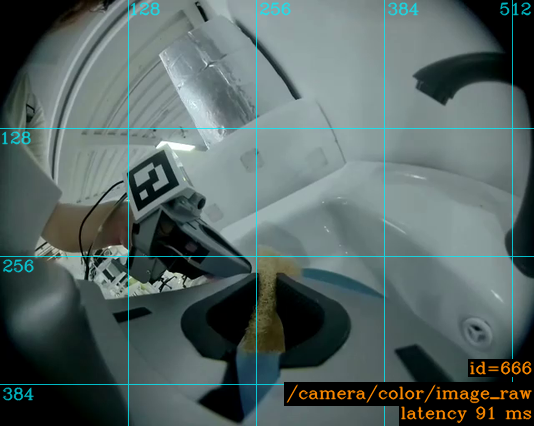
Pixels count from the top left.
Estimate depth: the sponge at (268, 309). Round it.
9 cm.

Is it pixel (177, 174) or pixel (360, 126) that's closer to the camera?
Pixel (177, 174).

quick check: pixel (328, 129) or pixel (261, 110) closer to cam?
Pixel (328, 129).

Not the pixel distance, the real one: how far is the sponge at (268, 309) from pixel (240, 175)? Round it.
34 cm.

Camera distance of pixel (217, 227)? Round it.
41 cm.

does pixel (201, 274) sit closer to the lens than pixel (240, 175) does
Yep.

